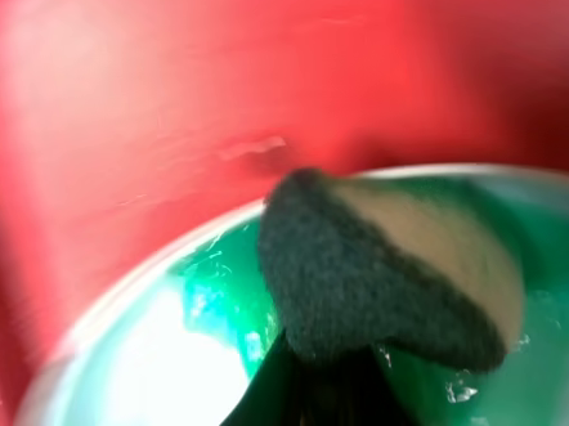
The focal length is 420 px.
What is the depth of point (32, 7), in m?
0.085
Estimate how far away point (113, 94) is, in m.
0.091
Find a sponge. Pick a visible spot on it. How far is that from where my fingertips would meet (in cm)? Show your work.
Where the fingertips would meet: pixel (318, 343), depth ~ 9.5 cm
Sponge: pixel (389, 263), depth ~ 9.0 cm
Ahead = object depth - fingertip depth = 9.0 - 9.5 = -0.5 cm
Right of the fingertips ~ 1.5 cm
Down from the fingertips ~ -1.9 cm
Straight-line distance = sqrt(ahead**2 + right**2 + down**2) = sqrt((-0.5)**2 + 1.5**2 + (-1.9)**2) = 2.5 cm
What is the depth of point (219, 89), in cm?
9.0
